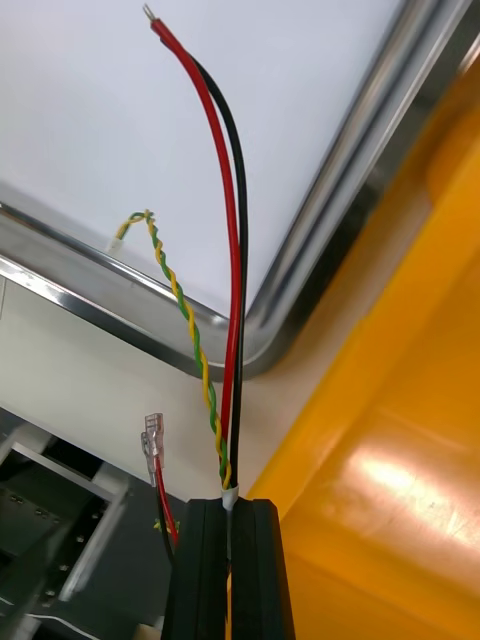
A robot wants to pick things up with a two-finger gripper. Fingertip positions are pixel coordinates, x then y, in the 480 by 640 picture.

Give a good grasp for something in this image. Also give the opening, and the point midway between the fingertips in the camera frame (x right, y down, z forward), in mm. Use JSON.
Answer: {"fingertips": [[134, 461], [184, 462]], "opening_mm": 36, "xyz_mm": [-48, 95, 261]}

